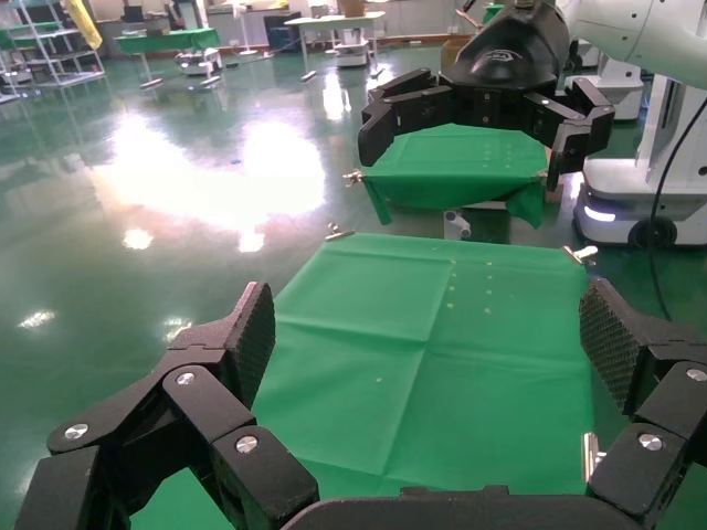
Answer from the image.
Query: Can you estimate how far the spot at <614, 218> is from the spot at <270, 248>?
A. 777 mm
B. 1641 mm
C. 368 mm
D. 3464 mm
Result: B. 1641 mm
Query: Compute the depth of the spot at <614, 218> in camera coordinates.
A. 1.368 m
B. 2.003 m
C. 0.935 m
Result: B. 2.003 m
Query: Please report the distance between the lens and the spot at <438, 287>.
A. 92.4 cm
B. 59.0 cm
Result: A. 92.4 cm
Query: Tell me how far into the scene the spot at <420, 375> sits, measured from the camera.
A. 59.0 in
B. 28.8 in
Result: B. 28.8 in
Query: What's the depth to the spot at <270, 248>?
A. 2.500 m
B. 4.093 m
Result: A. 2.500 m
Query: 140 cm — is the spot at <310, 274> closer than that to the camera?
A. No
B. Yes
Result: B. Yes
